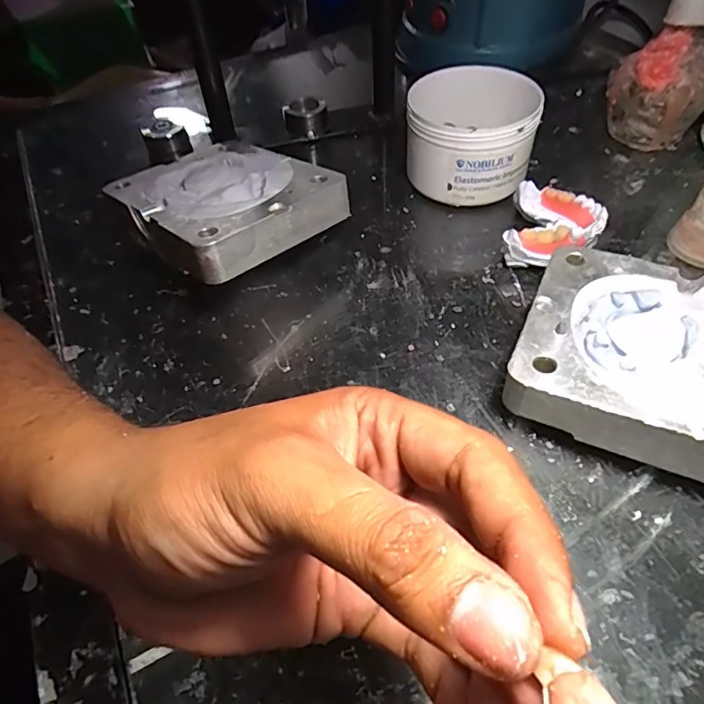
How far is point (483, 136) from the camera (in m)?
0.335
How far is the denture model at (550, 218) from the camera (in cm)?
32.6
